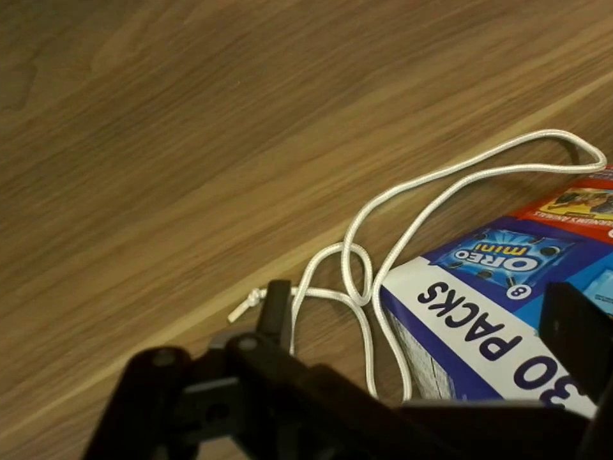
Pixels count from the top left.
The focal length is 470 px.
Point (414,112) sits 36.2 cm from the camera.
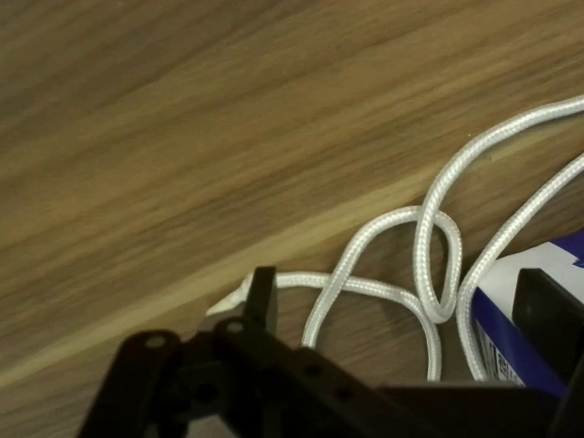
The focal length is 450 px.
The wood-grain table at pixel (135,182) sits 18.8 cm from the camera.
